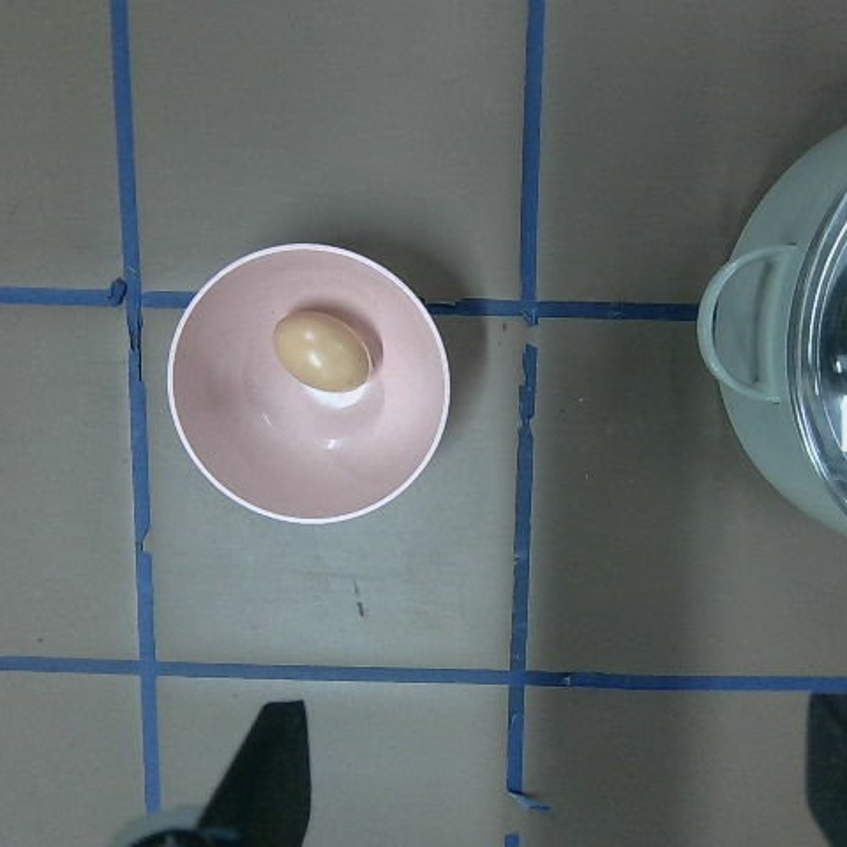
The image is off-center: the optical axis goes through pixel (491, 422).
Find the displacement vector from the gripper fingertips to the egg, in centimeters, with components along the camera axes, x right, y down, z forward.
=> (-10.9, -9.8, 30.1)
